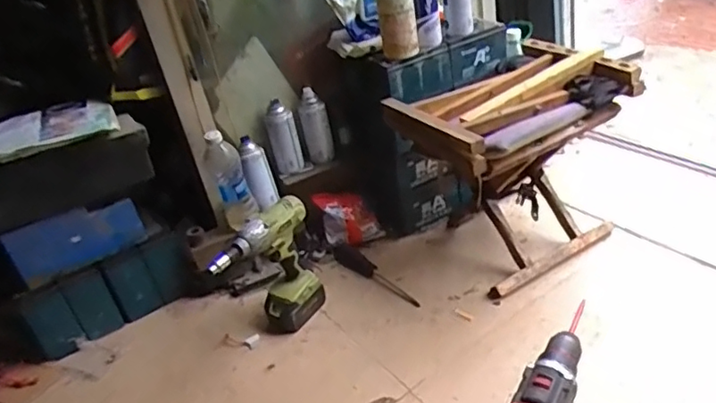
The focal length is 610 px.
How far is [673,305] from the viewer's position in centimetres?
108.8

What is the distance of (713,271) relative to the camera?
1146 millimetres

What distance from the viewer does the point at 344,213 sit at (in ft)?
4.565

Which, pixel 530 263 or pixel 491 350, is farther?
pixel 530 263

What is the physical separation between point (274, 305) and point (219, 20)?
23.84 inches

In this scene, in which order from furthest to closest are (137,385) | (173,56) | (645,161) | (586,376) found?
(645,161), (173,56), (137,385), (586,376)

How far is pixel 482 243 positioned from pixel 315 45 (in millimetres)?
605

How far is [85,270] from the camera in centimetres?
121.2

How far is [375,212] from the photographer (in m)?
1.410

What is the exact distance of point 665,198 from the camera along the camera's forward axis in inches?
52.95

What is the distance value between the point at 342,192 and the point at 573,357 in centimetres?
81.8

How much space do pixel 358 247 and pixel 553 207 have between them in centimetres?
43.5

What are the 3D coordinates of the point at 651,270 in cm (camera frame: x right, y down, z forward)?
(56.5, 13.3, 117.0)

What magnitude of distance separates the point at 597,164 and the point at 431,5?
589 mm

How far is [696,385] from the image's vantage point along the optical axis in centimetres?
94.4

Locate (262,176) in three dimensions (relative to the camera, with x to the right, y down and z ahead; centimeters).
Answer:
(-21.3, -5.5, 136.1)

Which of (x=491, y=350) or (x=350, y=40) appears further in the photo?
(x=350, y=40)

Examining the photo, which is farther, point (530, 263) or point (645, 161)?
point (645, 161)

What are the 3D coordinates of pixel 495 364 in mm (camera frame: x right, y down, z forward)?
(236, 280, 1043)

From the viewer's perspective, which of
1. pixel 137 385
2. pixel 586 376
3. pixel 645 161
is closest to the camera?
pixel 586 376

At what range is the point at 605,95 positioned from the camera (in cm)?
112.1

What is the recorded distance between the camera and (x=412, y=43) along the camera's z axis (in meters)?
1.253

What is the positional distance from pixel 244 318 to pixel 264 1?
2.279 feet
